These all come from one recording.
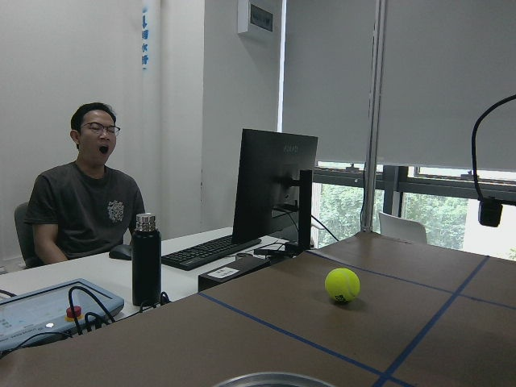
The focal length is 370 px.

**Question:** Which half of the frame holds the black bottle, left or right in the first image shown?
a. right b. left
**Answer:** b

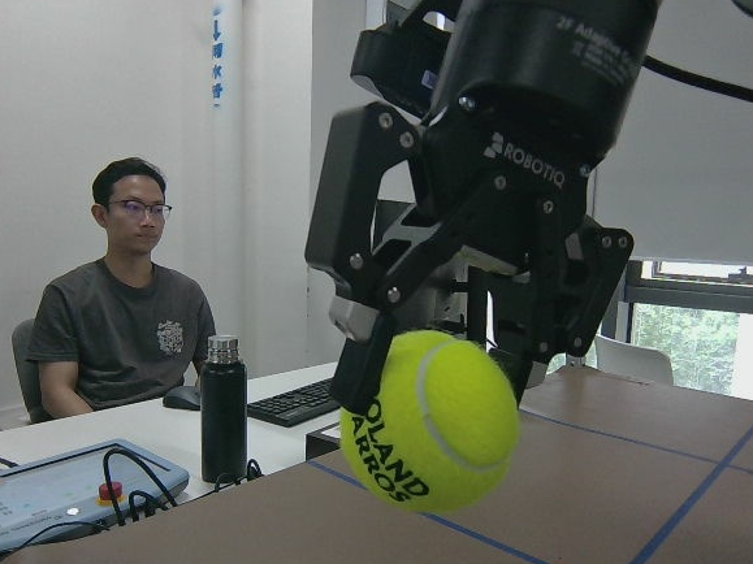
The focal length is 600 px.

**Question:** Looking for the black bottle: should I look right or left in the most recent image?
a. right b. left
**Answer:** b

